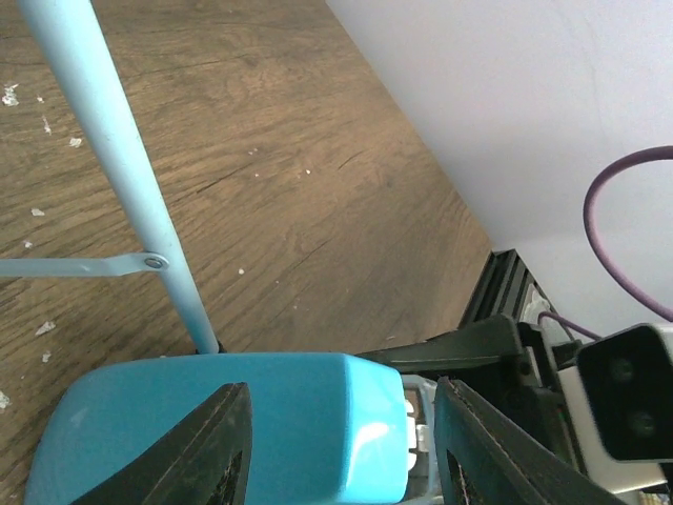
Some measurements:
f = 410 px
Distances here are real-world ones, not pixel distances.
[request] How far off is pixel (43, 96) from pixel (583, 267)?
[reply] approx. 29.7 in
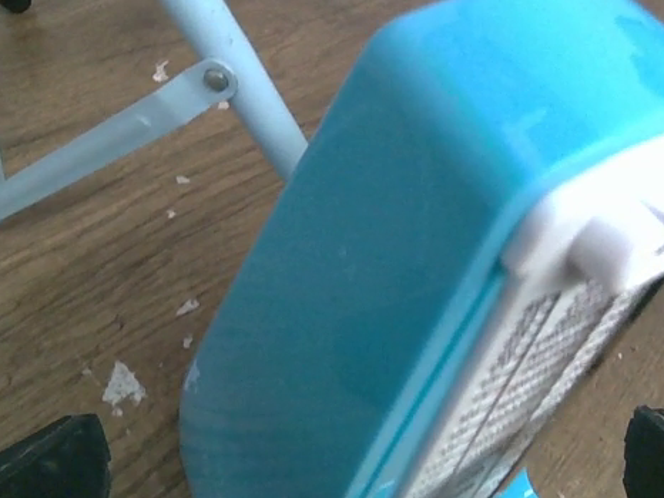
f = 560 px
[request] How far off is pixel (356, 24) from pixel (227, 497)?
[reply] approx. 13.2 in
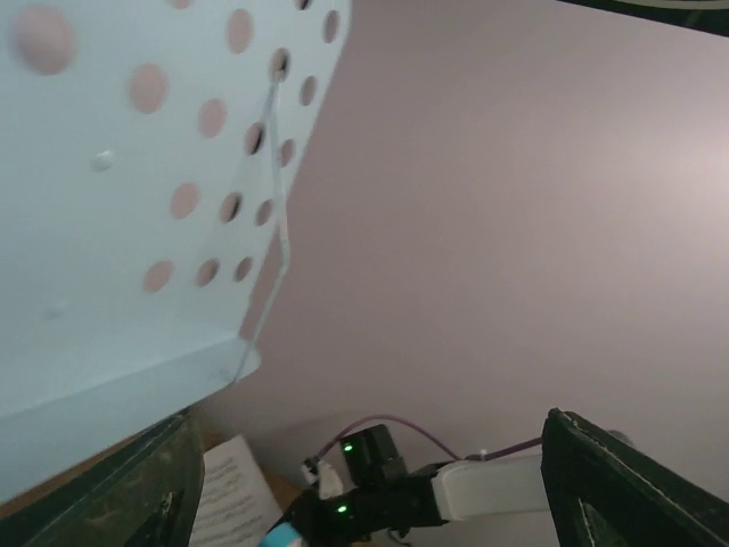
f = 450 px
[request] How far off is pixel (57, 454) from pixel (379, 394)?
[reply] approx. 26.3 in
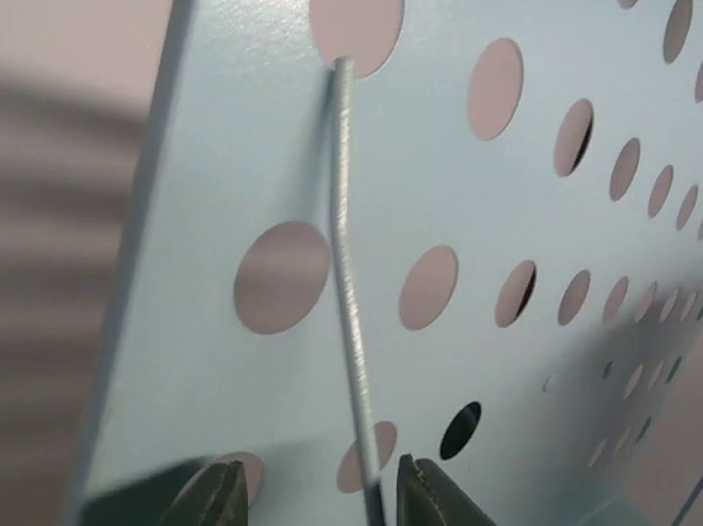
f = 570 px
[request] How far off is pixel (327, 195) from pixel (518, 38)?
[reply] approx. 2.2 in
